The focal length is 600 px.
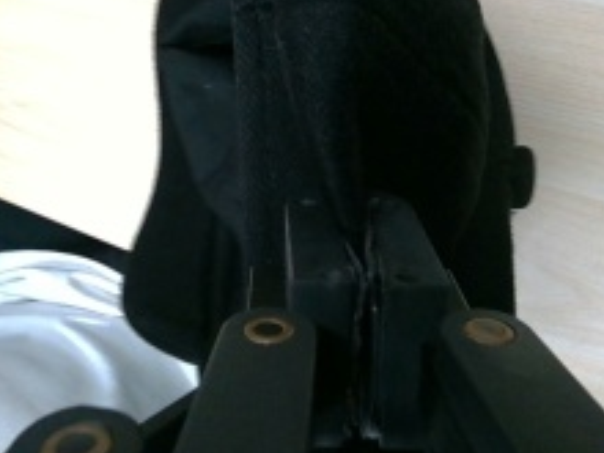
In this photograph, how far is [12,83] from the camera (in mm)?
386

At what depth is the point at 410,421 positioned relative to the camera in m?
0.084

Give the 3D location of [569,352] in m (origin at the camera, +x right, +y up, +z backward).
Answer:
(0.127, -0.060, -0.288)

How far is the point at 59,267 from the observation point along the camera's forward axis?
0.488 m

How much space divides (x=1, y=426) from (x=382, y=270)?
34.0cm

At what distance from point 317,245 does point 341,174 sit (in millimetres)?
14

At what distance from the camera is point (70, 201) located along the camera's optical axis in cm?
38.5

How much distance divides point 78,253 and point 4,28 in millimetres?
188

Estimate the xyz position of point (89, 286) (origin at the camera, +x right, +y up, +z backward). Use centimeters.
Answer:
(-16.9, -4.8, -47.3)

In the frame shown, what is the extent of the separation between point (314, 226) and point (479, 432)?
42mm

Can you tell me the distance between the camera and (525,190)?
277 mm

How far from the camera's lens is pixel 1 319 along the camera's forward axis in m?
0.441

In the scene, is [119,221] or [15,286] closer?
[119,221]

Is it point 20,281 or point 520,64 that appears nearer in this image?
point 520,64

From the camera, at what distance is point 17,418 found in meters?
0.354

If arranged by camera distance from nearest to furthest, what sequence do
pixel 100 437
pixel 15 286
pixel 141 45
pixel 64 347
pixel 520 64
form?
pixel 100 437 < pixel 520 64 < pixel 141 45 < pixel 64 347 < pixel 15 286

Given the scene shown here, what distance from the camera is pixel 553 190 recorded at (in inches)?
10.92

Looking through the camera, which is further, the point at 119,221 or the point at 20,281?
the point at 20,281

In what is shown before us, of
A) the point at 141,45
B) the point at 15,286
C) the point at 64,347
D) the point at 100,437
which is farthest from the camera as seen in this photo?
the point at 15,286

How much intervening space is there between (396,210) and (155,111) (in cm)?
27.3

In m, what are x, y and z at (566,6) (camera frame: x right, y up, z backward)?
(0.117, 0.097, -0.260)

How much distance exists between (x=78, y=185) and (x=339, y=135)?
322 millimetres

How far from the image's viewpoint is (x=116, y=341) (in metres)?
0.438
